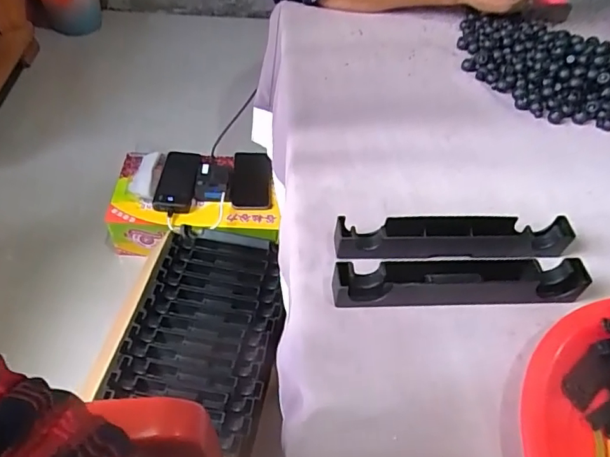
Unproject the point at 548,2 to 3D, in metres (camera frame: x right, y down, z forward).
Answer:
(0.374, -0.348, 0.784)

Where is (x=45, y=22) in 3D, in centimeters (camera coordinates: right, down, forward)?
(-82.0, -65.1, 152.2)

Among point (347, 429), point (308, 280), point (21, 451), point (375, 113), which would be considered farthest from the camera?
point (375, 113)

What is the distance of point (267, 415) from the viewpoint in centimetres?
64.9

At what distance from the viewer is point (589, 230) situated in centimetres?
47.5

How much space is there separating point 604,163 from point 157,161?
0.833m

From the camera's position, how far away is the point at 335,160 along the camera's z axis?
51.7cm

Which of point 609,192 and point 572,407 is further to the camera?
point 609,192

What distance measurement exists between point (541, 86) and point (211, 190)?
2.079ft

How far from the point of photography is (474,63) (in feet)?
2.167

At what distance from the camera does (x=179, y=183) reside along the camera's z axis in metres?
1.023

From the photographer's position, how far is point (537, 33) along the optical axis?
0.686m

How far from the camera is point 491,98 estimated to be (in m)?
0.622

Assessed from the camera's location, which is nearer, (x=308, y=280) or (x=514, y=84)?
(x=308, y=280)

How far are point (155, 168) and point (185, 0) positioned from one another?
3.315 feet

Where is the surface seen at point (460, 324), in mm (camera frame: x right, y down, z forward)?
(122, 75, 396)

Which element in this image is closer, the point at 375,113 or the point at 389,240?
the point at 389,240

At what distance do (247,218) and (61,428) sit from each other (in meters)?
0.774

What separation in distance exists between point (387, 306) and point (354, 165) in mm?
170

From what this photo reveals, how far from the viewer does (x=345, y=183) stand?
1.621 ft

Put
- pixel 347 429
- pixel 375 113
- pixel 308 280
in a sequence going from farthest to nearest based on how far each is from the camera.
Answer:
pixel 375 113, pixel 308 280, pixel 347 429

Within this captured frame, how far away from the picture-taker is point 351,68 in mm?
660

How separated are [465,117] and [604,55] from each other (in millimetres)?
202
